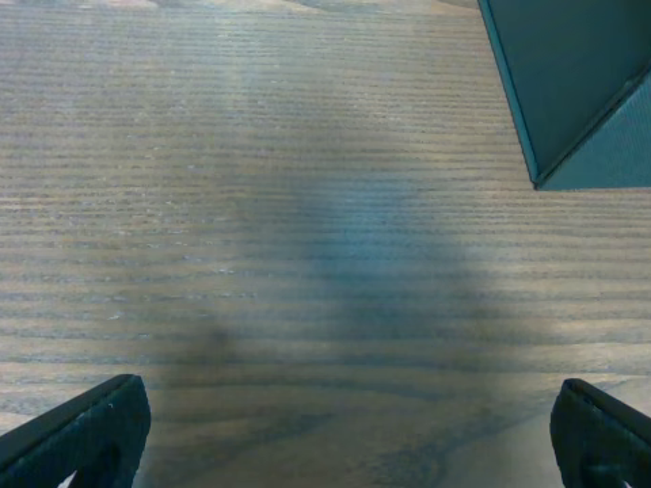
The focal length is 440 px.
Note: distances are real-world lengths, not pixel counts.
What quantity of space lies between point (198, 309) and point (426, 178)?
10.0 cm

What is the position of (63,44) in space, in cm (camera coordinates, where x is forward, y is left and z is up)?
(19.2, 11.2, 8.5)

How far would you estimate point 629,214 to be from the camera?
17.7cm

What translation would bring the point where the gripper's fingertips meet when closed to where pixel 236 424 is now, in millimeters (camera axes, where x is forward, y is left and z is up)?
(40, 31, -21)

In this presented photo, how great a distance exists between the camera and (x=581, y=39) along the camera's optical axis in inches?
5.82

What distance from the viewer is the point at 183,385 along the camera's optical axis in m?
0.14

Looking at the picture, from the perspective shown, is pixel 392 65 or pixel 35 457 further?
pixel 392 65

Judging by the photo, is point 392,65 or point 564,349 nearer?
point 564,349

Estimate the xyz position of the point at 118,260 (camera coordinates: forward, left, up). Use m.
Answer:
(0.154, 0.070, -0.006)

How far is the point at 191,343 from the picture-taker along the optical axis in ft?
0.47

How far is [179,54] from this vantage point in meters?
0.19

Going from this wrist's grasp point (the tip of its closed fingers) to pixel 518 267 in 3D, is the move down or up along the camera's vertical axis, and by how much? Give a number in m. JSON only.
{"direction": "up", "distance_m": 0.025}

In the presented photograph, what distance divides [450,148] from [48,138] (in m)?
0.16

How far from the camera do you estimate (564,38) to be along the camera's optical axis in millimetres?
157

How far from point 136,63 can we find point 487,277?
169 millimetres

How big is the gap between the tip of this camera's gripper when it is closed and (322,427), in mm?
47

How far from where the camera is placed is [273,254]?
15.9 centimetres

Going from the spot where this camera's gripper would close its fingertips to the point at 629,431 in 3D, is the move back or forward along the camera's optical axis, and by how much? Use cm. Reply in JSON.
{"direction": "back", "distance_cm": 2.8}

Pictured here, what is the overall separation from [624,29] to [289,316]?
138mm

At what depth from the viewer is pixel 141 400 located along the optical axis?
0.10m

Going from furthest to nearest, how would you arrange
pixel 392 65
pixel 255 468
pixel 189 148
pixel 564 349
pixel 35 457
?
1. pixel 392 65
2. pixel 189 148
3. pixel 564 349
4. pixel 255 468
5. pixel 35 457

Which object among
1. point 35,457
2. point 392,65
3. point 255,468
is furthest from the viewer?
point 392,65

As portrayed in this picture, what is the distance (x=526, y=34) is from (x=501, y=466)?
6.67 inches

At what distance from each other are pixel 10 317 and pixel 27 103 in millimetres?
88

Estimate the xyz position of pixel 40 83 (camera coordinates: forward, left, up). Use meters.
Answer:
(0.183, 0.115, 0.065)

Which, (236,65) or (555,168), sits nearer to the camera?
(555,168)

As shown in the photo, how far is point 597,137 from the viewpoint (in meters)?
0.15
